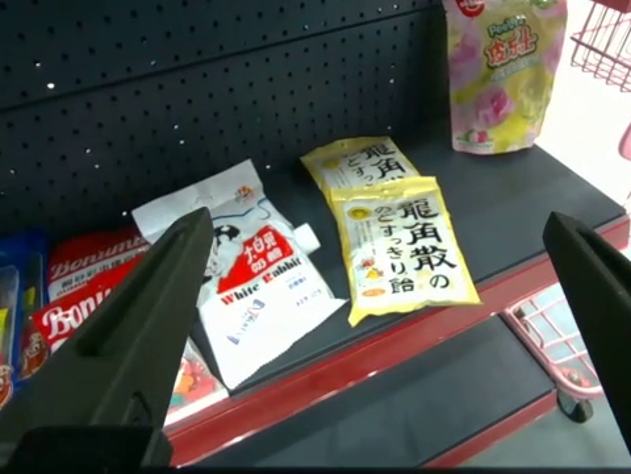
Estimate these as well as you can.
Q: Please report the distance between the lens and the spot at (113, 157). I need it in meters. Just the number.
A: 0.507
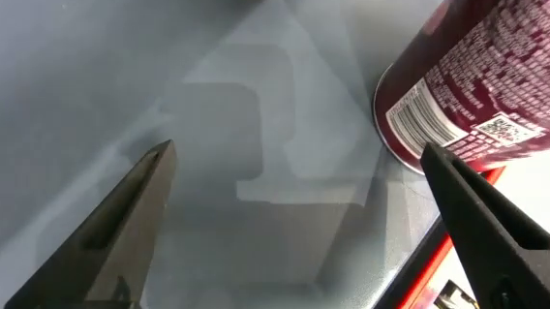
Q: Please report the distance between the lens and the spot at (220, 139). I need it in meters. Just the number.
A: 0.146
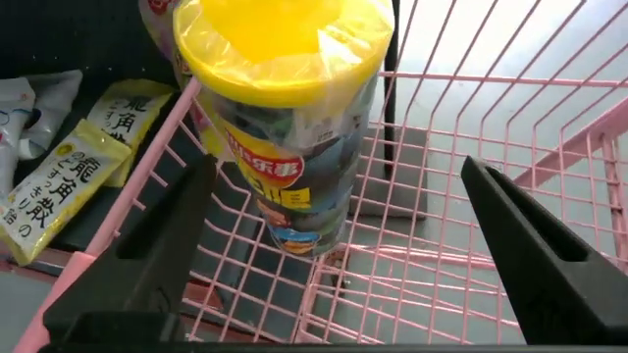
Q: Please report the distance between the lens and the spot at (539, 243). I need it in meters. Just the number.
A: 0.077
